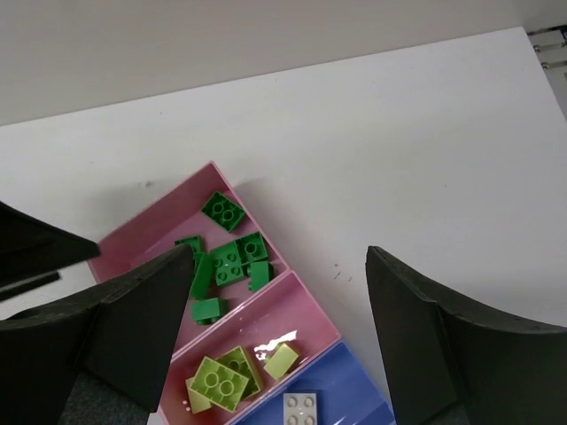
Along the gripper's pointing direction, the dark green lego at (x=219, y=208) lies ahead of the fingertips by 18.3 cm.
Measured against the claw, the blue bin at (x=349, y=398) lies right.
